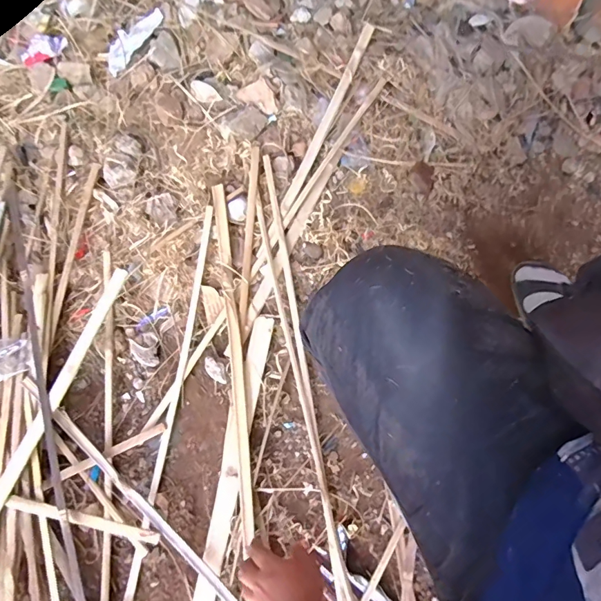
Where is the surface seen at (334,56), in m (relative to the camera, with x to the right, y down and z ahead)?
(0.076, -0.539, 0.909)

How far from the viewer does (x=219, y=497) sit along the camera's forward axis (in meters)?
0.697

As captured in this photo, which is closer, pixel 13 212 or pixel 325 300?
pixel 325 300

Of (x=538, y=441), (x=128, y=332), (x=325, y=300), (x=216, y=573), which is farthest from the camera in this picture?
(x=128, y=332)

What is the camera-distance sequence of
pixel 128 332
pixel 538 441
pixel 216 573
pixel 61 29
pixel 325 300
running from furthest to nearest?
pixel 61 29 → pixel 128 332 → pixel 216 573 → pixel 325 300 → pixel 538 441

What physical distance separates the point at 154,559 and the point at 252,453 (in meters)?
0.237

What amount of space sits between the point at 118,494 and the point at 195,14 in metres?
1.046

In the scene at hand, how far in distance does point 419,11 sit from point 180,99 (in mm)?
594

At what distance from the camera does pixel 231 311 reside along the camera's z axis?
2.544 feet

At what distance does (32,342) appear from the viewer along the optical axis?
73.5 cm

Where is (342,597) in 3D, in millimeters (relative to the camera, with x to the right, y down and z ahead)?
(64, 457, 632)

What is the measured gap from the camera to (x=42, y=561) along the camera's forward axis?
67.2 centimetres

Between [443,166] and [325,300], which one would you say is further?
[443,166]

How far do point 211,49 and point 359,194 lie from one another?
0.504 meters

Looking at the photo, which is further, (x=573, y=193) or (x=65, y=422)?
(x=573, y=193)

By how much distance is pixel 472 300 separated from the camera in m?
0.407

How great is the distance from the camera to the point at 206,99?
0.912 metres

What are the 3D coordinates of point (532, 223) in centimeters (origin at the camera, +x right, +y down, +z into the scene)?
(47.1, -15.6, 83.4)

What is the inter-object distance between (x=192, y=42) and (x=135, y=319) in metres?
0.675

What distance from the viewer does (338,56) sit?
0.915 meters

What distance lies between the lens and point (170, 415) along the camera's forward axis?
75.0 cm

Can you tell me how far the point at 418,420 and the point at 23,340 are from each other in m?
0.721

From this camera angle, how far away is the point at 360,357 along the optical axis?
407 mm
